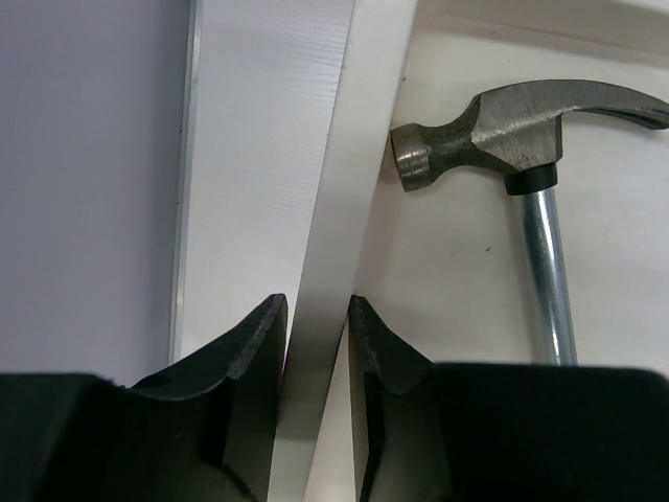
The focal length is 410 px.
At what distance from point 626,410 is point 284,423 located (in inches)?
4.31

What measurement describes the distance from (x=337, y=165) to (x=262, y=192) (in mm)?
305

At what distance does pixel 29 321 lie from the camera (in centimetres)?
28.3

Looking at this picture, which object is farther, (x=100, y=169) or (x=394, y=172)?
(x=100, y=169)

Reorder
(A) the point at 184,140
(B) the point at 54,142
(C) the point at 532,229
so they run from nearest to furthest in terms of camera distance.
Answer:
(C) the point at 532,229, (B) the point at 54,142, (A) the point at 184,140

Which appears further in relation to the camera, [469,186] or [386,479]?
[469,186]

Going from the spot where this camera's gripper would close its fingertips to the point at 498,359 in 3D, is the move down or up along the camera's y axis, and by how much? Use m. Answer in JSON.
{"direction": "down", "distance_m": 0.021}

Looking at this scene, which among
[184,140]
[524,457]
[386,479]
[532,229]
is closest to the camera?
[524,457]

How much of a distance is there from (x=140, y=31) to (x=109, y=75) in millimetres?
55

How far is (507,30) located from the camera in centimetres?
11.6

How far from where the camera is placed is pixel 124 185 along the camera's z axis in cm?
35.6

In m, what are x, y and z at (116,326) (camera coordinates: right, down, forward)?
(-0.201, 0.065, 0.383)

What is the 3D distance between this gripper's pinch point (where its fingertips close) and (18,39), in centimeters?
24.7

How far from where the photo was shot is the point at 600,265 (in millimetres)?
138

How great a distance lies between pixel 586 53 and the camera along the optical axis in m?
0.117

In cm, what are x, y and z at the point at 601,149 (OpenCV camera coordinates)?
(8.5, -3.4, 12.7)

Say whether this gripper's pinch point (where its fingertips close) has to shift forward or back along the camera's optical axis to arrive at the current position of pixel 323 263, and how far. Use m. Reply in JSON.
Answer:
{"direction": "back", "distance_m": 0.038}

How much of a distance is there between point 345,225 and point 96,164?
0.948 feet

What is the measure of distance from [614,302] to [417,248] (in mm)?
72

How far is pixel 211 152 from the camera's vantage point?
39.5 centimetres

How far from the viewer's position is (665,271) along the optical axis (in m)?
0.136

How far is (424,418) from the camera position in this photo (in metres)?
0.040

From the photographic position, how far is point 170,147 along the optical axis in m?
0.407

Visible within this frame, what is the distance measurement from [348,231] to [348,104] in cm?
3.2

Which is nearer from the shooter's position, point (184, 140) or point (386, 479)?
point (386, 479)

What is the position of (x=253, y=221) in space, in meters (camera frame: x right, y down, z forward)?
(-0.076, -0.036, 0.407)

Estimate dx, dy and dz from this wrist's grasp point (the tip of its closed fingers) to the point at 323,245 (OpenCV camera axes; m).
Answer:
(0.004, -0.020, -0.040)
